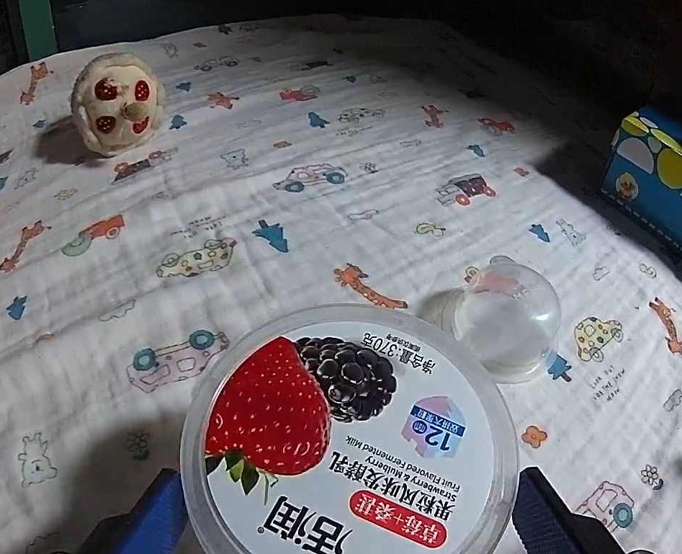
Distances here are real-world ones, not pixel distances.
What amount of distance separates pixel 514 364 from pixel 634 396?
0.08 meters

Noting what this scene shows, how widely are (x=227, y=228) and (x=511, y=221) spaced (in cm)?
19.9

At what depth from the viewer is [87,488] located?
0.514ft

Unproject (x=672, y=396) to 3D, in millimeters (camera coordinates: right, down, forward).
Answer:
(207, 64, 212)

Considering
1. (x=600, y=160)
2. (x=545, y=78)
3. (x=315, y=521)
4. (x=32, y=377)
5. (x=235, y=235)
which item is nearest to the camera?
(x=315, y=521)

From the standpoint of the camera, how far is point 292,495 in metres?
0.09

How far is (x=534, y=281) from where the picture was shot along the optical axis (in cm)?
26.4

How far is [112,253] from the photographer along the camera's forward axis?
0.836ft

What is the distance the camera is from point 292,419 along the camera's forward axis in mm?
106

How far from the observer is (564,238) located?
0.30 metres

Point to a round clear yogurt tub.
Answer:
(348, 461)

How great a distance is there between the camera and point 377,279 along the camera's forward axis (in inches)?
10.10

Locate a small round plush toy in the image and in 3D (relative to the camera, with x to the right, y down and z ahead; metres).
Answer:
(117, 104), at (-0.171, -0.141, 0.297)

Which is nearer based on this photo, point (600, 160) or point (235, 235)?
point (235, 235)

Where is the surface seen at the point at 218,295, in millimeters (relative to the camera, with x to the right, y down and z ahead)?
(-67, 9, 238)

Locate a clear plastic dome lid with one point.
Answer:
(500, 324)

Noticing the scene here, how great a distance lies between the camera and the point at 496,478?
0.10 m

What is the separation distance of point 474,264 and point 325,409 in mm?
192

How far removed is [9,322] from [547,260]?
1.154 feet
